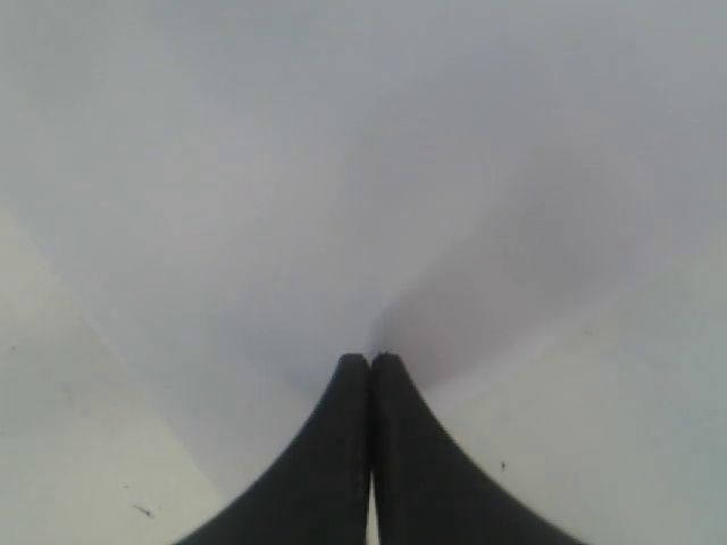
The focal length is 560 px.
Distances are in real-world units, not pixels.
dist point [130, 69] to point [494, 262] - 9 cm
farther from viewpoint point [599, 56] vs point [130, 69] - Point [599, 56]
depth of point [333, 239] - 12 cm
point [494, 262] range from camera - 13 cm
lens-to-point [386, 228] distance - 13 cm
